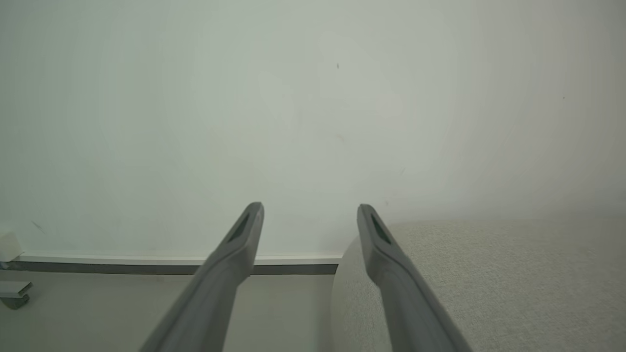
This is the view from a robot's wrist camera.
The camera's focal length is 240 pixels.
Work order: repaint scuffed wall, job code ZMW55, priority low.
please estimate depth for the seat at (489, 283)
In inches, please. Just the number. -> 10.5
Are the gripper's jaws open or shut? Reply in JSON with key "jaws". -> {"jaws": "open"}
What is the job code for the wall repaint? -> The job code for the wall repaint is ZMW55.
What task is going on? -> No clear task visible
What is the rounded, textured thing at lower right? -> A pale, fabric-like padded object
